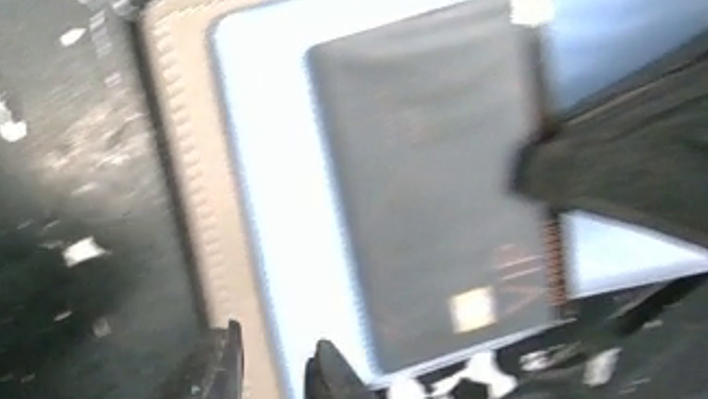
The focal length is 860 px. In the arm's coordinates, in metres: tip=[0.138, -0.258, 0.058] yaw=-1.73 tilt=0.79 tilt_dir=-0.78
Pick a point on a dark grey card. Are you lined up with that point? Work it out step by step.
Dark grey card: pixel (430, 103)
Going straight down, the gripper lands at: (167, 290)
Gap right in the image ≈ 0.056 m
Gap up in the image ≈ 0.040 m
Image right, in the arm's axes = (cos(yaw), sin(yaw)) = (cos(-1.73), sin(-1.73)) = (-0.159, -0.987)
Image up, in the arm's axes = (-sin(yaw), cos(yaw)) = (0.987, -0.159)
Move = gap right × image right + gap up × image up = 0.056 × (-0.159, -0.987) + 0.040 × (0.987, -0.159) = (0.031, -0.062) m
New position = tip + move = (0.138, -0.258) + (0.031, -0.062) = (0.169, -0.320) m
Distance to move = √(0.031² + (-0.062)²) = 0.069 m
Lined up (within 0.02 m)? 0.069 ≥ 0.02, so no
